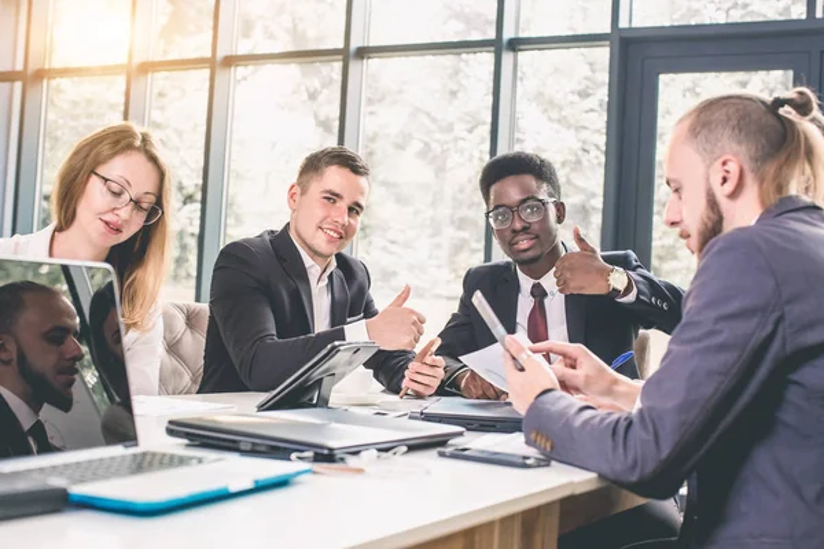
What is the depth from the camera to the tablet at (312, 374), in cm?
181.7
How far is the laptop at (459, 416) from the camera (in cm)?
180.4
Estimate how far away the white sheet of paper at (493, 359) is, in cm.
196.1
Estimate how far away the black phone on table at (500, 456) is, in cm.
139.6
